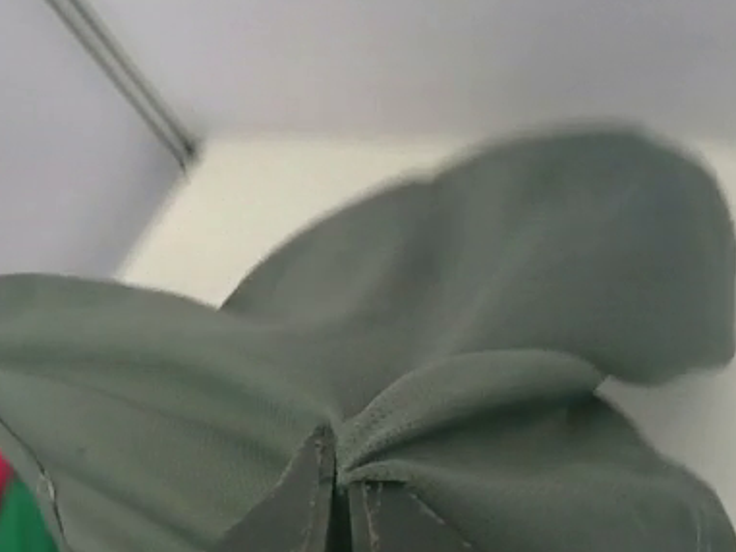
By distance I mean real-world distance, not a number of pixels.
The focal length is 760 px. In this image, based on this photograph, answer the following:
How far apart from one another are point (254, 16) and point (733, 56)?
18.29 inches

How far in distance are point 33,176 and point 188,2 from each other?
0.283 m

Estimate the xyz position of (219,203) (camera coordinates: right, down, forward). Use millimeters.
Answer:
(-187, -88, 944)

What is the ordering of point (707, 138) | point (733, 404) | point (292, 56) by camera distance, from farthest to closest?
point (292, 56)
point (707, 138)
point (733, 404)

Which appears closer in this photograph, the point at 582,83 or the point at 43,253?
the point at 582,83

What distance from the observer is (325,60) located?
823 millimetres

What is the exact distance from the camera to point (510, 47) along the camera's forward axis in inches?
27.67

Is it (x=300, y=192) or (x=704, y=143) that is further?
(x=300, y=192)

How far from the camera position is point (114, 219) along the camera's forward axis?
101.9 centimetres

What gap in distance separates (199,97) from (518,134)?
429mm

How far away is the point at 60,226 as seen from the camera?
0.952 metres

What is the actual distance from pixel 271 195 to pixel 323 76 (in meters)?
0.156

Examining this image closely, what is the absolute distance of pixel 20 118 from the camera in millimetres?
889

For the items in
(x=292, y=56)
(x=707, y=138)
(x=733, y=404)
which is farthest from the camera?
(x=292, y=56)

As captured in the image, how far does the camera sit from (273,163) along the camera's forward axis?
3.143ft

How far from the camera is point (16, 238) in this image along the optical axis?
0.900 m

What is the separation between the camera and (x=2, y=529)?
624 mm

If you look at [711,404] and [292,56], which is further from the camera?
[292,56]

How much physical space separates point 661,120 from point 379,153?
321mm

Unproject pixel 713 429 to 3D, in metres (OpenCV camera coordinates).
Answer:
(0.253, 0.113, 0.545)

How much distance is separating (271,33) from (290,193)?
0.180 m

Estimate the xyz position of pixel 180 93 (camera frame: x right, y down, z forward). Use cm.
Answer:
(-24.5, -23.5, 99.5)

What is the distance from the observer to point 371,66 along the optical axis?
0.801 meters
